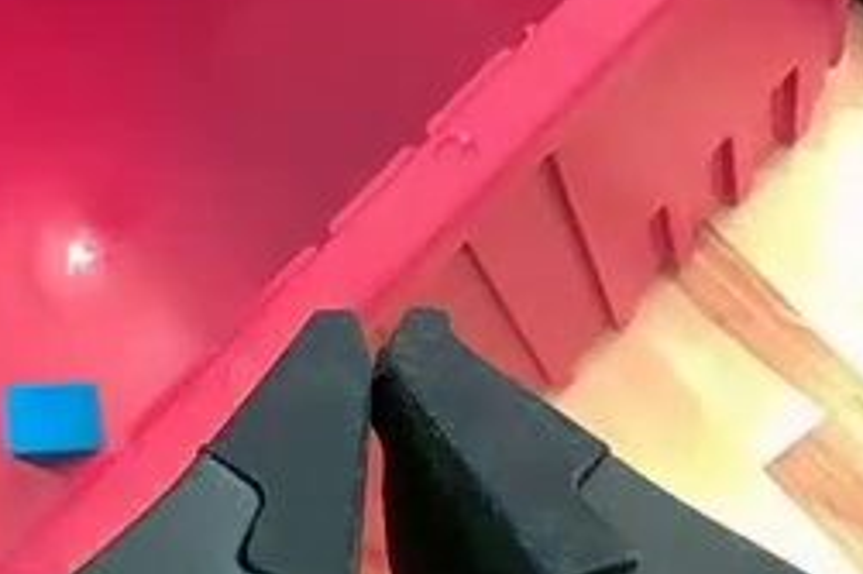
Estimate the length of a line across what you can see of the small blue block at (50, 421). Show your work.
Real size ≈ 3.3 cm
Edge pixels: (5, 421), (101, 421)
Size in pixels = 101 - 5 = 96 px
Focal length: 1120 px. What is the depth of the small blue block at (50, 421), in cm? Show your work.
Distance from the camera = focal length * real size / size in pixels = 1120 * 3.3 / 96 = 38.5 cm
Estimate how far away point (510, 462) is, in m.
0.073
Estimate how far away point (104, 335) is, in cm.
41.0
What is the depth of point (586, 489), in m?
0.069
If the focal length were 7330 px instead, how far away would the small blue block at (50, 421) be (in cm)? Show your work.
Distance from the camera = focal length * real size / size in pixels = 7330 * 3.3 / 96 = 252.0 cm
